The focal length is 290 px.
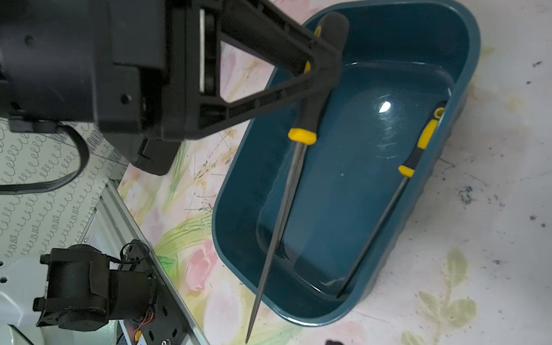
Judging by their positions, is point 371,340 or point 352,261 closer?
point 371,340

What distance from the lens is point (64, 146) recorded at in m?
0.527

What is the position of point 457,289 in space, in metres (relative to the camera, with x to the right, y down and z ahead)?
(0.131, 0.081, 0.219)

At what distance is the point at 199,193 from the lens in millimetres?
416

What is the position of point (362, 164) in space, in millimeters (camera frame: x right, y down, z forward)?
(81, -6, 287)

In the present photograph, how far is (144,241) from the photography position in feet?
1.522

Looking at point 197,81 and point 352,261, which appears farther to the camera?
point 352,261

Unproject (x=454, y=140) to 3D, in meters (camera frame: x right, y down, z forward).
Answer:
(0.143, -0.023, 0.252)

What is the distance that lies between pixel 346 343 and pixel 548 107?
0.222 m

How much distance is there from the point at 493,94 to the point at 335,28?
169 millimetres

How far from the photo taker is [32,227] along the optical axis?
53.4 centimetres

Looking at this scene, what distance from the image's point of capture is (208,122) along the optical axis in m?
0.115

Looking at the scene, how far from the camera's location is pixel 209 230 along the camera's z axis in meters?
0.383

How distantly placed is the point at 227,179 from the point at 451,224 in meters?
0.197

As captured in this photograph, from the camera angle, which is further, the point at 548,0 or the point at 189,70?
the point at 548,0

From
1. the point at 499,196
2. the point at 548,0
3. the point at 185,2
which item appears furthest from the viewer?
the point at 548,0

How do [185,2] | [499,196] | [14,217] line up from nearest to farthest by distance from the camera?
1. [185,2]
2. [499,196]
3. [14,217]

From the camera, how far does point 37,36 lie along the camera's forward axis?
94 millimetres

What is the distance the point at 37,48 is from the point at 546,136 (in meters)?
0.298

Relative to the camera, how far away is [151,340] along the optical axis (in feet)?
1.210

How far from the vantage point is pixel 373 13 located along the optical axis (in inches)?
10.11

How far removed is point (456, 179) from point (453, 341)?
11.2 cm

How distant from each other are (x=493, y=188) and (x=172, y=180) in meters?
0.411
